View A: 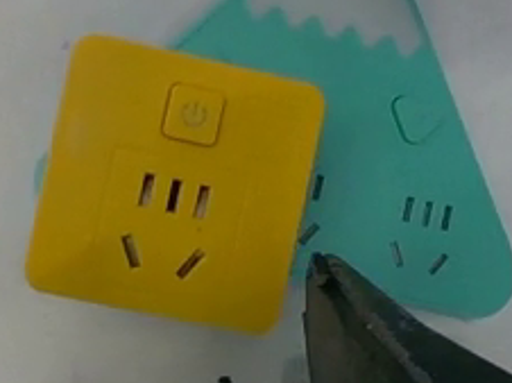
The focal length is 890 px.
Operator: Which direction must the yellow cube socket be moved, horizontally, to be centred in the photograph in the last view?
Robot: right
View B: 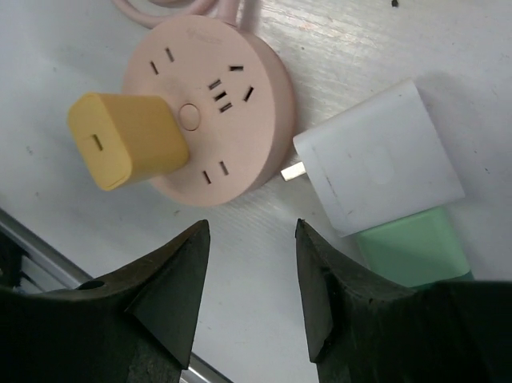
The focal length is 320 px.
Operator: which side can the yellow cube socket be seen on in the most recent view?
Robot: left
